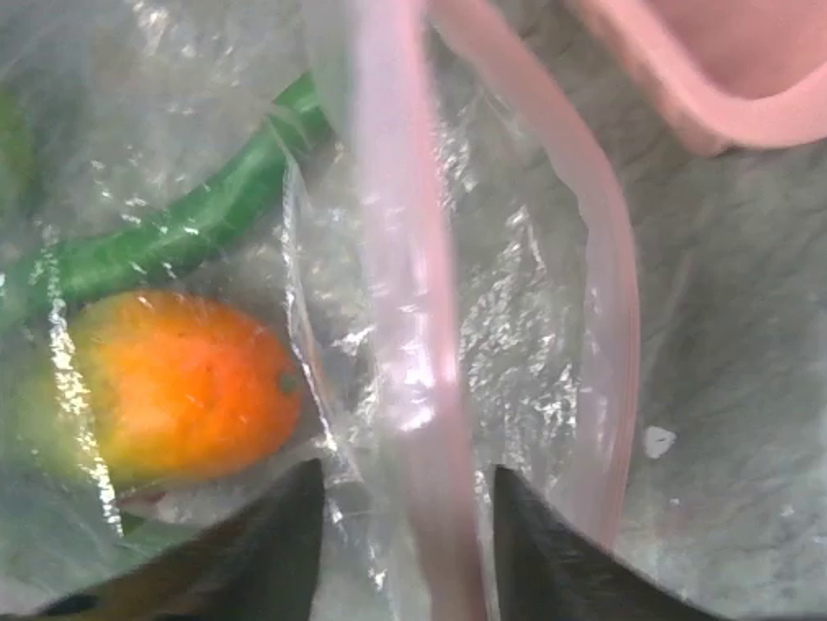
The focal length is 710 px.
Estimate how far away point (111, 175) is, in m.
0.247
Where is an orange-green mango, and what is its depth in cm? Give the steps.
Position in the image: (180, 384)
Opposite edges: (5, 406), (297, 367)
Span in pixels = sqrt((297 - 5)^2 + (406 - 367)^2) = 295 px
Physical span ≈ 7.9 cm
Distance from the camera = focal length * physical span / span in pixels = 710 * 7.9 / 295 = 19.0 cm
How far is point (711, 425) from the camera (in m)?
0.210
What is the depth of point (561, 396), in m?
0.220
